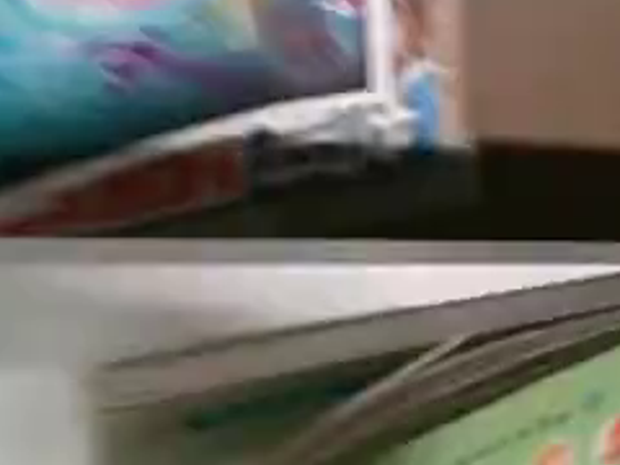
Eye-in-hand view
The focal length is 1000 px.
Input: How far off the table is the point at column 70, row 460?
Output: about 12.7 centimetres
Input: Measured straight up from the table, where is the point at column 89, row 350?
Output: about 12.8 centimetres
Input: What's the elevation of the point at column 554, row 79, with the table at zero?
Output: about 0.0 centimetres
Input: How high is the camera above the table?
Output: about 30.1 centimetres
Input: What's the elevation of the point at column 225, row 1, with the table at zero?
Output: about 1.8 centimetres
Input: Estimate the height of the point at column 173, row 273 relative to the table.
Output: about 12.5 centimetres
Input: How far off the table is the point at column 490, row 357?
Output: about 13.6 centimetres
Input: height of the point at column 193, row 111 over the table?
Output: about 1.9 centimetres
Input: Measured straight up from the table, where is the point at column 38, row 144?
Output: about 3.3 centimetres
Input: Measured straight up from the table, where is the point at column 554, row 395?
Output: about 14.4 centimetres
